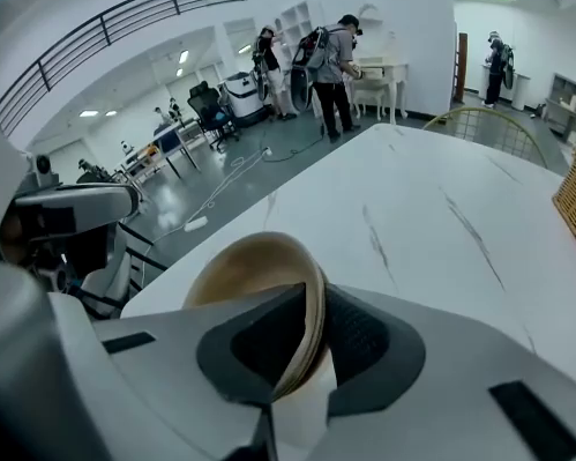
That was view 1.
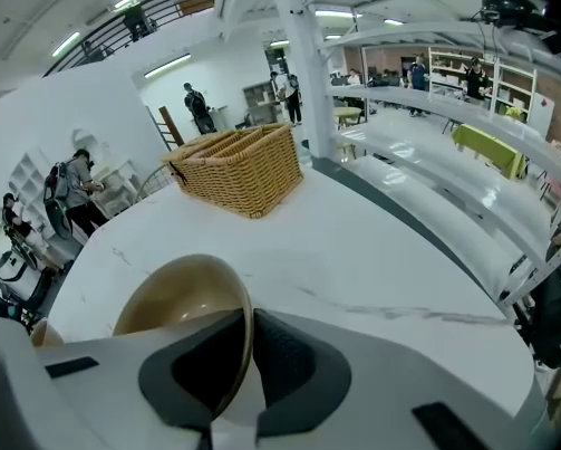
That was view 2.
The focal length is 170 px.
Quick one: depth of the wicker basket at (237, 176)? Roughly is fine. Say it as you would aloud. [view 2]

Nineteen centimetres

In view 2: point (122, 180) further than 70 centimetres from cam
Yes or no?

Yes

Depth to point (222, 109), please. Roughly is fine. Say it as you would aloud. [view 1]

Two hundred fifty-eight centimetres

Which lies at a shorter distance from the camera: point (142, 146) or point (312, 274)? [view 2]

Point (312, 274)

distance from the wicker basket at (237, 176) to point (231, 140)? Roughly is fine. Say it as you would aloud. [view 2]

Fifteen centimetres

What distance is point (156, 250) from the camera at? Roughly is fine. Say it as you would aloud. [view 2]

Twenty-three centimetres

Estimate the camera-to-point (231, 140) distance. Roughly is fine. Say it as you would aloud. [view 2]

Twenty-nine centimetres

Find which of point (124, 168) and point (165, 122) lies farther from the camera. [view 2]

Point (165, 122)

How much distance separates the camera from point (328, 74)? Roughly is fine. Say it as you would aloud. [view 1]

One hundred twenty-two centimetres

